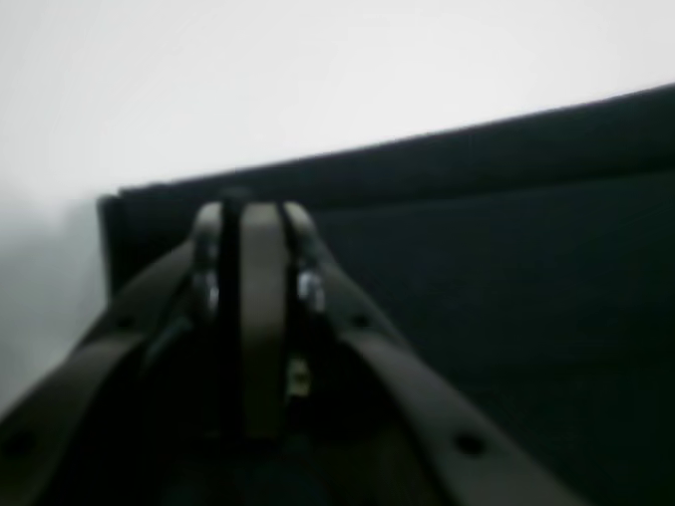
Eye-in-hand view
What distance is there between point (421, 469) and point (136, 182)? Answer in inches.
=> Straight line: 7.1in.
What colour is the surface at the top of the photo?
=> White
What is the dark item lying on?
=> It is lying on a plain white surface.
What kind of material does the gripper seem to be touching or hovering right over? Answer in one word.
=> Fabric
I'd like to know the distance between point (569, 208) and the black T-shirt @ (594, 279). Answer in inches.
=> roughly 0.9in
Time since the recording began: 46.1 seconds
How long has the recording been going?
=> 46.1 seconds
